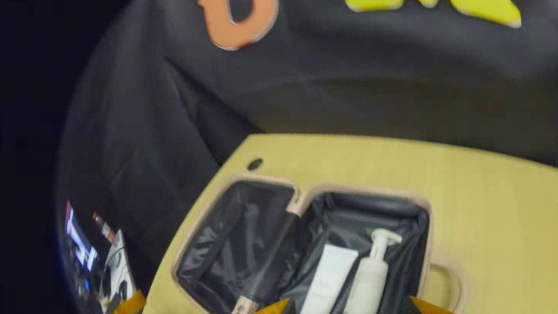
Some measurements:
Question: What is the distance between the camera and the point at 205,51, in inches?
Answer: 24.7 in

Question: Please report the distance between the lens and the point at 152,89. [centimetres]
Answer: 68.6 cm

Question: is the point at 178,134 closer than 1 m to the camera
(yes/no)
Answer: Yes

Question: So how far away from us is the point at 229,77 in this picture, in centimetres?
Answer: 69.1 cm

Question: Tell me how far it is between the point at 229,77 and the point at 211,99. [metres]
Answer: 0.094 m

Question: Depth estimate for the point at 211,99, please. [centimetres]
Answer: 73.4 cm

